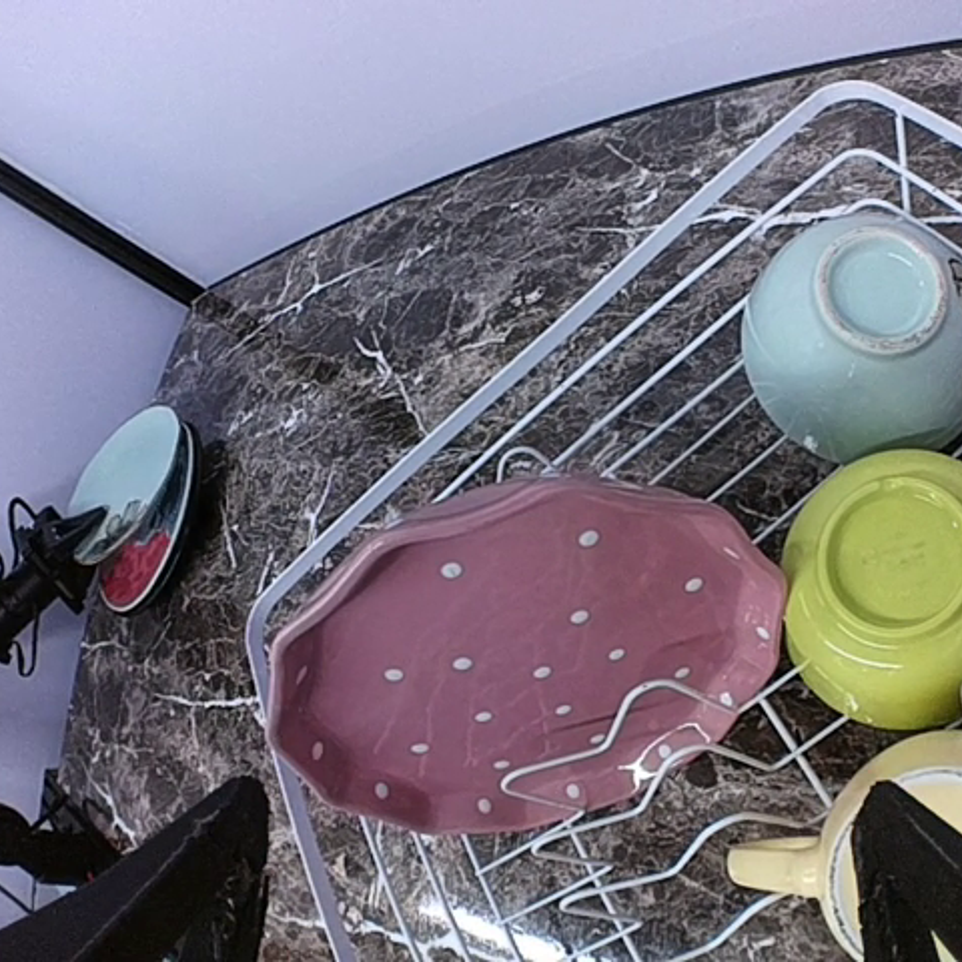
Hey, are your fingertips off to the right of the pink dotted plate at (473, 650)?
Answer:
Yes.
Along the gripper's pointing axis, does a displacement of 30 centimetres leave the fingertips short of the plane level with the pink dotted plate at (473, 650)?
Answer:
No.
